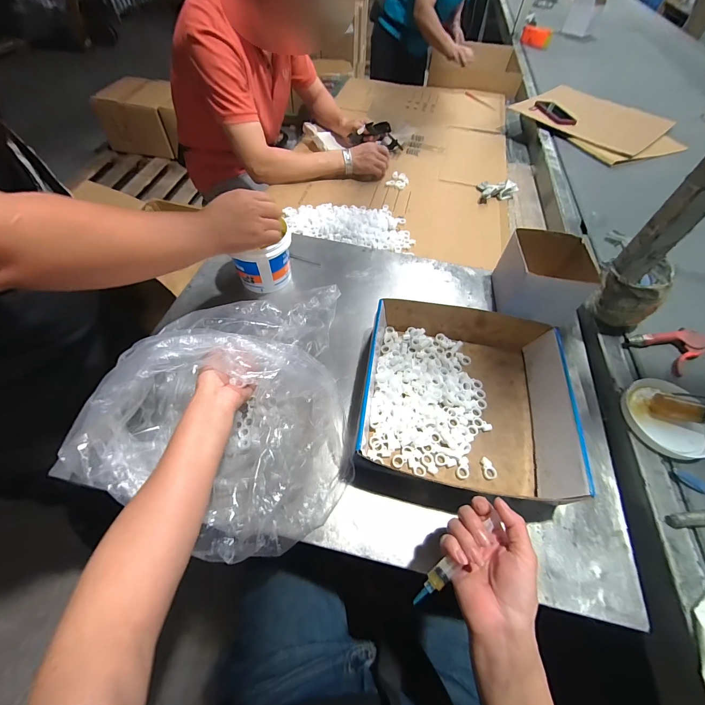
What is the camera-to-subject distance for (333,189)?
37.65 inches

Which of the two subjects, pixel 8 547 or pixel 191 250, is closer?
pixel 191 250

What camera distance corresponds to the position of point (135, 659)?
258mm

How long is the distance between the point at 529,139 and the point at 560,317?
1.058 metres

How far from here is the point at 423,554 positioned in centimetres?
41.0

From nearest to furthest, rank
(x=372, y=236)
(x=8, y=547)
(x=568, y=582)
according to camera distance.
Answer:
(x=568, y=582), (x=372, y=236), (x=8, y=547)

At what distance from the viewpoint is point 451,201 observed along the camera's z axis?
3.133 ft

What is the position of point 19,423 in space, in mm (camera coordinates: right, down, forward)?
(-469, 101, 460)

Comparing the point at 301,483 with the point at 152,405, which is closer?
the point at 301,483

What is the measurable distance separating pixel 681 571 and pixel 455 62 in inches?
83.34

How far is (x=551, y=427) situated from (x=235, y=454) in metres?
0.471

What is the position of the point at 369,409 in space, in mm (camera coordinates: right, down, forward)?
(28, 89, 498)

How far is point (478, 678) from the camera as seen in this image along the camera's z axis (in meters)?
0.287

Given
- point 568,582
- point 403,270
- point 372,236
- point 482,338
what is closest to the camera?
point 568,582

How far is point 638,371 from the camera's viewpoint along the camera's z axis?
572 millimetres

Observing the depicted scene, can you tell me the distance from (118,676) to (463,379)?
50.8cm

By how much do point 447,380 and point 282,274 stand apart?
14.79 inches

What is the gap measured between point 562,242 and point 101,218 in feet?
2.442

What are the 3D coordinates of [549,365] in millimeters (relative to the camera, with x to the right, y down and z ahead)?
(327, 22, 518)

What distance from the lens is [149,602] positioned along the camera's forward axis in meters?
0.279

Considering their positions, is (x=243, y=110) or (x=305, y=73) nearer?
(x=243, y=110)

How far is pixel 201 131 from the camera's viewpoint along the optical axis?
101.9 centimetres

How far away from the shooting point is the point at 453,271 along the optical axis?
28.86 inches
